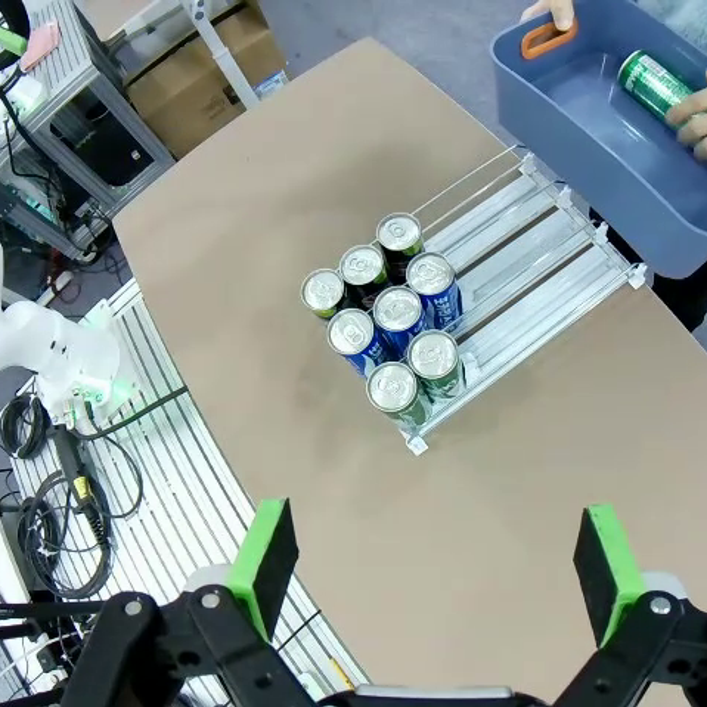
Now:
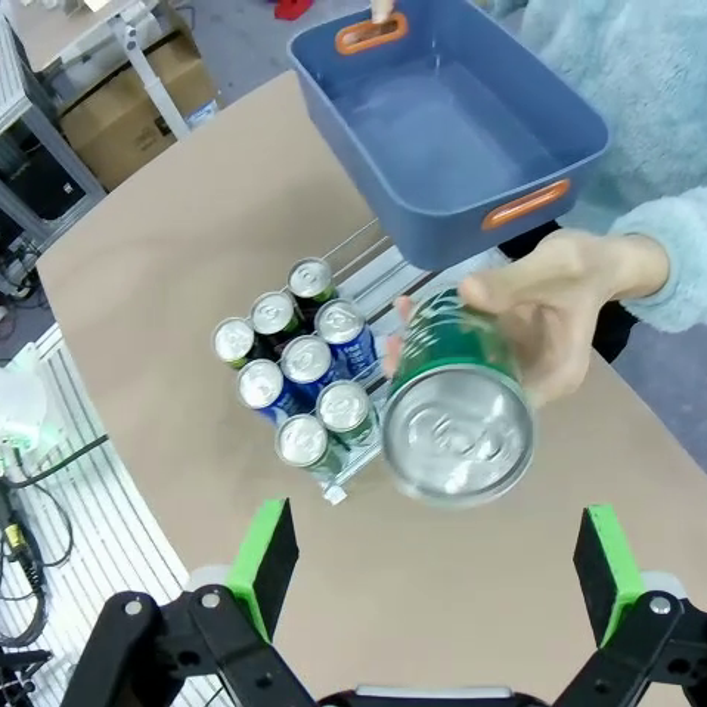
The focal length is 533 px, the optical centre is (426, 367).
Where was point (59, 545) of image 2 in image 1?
[128, 497]
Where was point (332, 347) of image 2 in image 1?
[423, 298]
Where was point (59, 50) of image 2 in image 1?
[124, 22]
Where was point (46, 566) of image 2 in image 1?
[113, 517]
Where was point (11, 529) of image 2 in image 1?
[79, 481]
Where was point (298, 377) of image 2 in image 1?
[390, 325]
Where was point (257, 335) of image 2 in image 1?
[347, 286]
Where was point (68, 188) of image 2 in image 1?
[136, 154]
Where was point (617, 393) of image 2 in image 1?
[693, 357]
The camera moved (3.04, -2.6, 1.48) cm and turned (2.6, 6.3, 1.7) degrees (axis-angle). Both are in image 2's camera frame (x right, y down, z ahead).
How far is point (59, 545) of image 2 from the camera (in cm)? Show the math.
In image 1: (128, 497)
Lens distortion: too large to triangulate
Depth: about 74.7 cm
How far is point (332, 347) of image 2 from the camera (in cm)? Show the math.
In image 1: (423, 298)
Lens distortion: small
Without the rotation = (423, 298) rotated by (-2.6, -6.3, -1.7) degrees = (363, 323)
Shift in x = 363 - 332 = 31 px
Pixels from centre = 363 - 426 = -63 px
Depth = (focal length * move right - pixels from centre * move ahead) / shift = (533 * 3.04 - (-63) * 1.48) / 31 = (1620.32 - (-93.24)) / 31 = 1713.56 / 31 = 55.3 cm
